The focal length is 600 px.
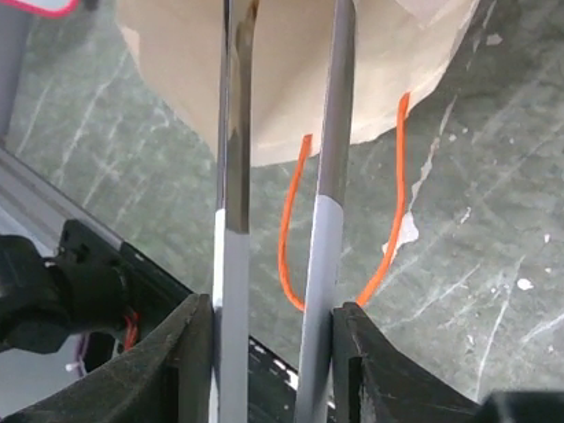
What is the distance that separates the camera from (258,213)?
0.457 meters

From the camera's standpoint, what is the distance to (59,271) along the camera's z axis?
0.503 meters

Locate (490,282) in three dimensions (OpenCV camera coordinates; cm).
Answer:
(12.2, 4.2, 34.4)

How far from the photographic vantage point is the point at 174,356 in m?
0.105

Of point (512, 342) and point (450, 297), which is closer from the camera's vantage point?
point (512, 342)

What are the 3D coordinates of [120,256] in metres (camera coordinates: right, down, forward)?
(-0.150, 0.042, 0.556)

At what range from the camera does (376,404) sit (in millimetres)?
80

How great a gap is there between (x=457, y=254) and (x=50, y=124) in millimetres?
470

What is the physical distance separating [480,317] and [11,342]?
33.3cm

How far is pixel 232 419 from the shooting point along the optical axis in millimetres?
136

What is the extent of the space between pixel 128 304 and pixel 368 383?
0.472m

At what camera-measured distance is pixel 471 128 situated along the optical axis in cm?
35.3

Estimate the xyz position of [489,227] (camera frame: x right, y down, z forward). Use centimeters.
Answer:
(12.2, 0.9, 34.5)

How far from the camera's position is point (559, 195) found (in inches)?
12.65

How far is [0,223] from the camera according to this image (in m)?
0.703

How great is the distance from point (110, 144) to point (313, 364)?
48.2 centimetres

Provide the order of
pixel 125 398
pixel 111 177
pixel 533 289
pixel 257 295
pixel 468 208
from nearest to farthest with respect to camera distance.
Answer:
pixel 125 398 < pixel 533 289 < pixel 468 208 < pixel 257 295 < pixel 111 177

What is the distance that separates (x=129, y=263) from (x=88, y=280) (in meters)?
0.047

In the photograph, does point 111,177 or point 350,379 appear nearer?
point 350,379

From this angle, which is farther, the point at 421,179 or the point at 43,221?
the point at 43,221

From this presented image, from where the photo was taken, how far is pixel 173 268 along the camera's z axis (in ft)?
1.702

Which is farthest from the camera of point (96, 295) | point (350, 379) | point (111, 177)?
point (111, 177)

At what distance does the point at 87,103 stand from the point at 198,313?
20.39 inches
